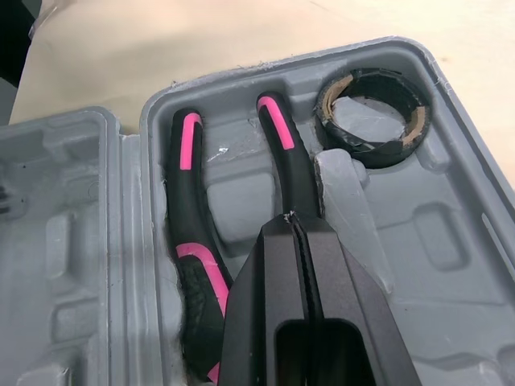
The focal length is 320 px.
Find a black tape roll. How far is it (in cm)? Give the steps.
Pixel: (381, 84)
Edges: (324, 87), (420, 141)
Apparent span = sqrt((420 - 324)^2 + (141 - 87)^2) = 110 px
Actual span ≈ 4.3 cm
Distance from the camera = focal length * actual span / apparent span = 320 * 4.3 / 110 = 12.5 cm
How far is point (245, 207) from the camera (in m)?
0.12
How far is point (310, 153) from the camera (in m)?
0.13
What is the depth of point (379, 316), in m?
0.06
